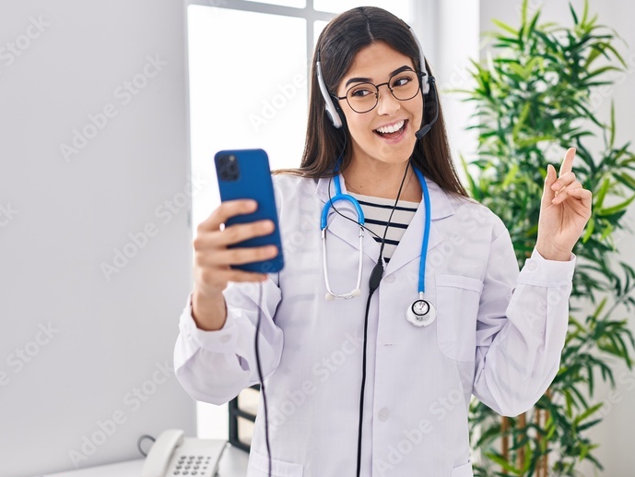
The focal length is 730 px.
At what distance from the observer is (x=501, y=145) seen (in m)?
2.33

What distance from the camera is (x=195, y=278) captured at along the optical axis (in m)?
0.98

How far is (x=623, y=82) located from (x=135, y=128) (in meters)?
1.73

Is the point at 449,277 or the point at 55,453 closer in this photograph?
the point at 449,277

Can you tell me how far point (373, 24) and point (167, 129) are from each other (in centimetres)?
105

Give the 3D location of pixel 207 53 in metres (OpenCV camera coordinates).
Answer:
(-0.35, -0.59, 2.36)

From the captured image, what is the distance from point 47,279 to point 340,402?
1.13 m

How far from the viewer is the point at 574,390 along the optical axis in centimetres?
228

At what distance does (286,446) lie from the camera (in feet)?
3.88

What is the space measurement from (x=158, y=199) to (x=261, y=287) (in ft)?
3.50

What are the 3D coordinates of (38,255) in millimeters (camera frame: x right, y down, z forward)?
(-740, 45, 1983)

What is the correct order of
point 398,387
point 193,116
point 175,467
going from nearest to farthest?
1. point 398,387
2. point 175,467
3. point 193,116

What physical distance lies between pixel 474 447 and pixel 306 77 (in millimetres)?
1363

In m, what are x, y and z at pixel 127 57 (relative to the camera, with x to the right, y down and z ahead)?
(-0.53, -0.51, 2.10)

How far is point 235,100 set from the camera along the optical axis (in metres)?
2.41

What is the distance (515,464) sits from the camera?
8.35 ft

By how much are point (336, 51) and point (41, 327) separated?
1.20 metres

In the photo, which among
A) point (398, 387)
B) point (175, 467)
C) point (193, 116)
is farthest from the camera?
point (193, 116)

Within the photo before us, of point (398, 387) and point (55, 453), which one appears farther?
point (55, 453)

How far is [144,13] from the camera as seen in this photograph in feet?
6.97

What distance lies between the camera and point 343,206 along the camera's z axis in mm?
1277

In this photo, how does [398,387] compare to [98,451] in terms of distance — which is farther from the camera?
[98,451]

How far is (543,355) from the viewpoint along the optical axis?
1.14 m
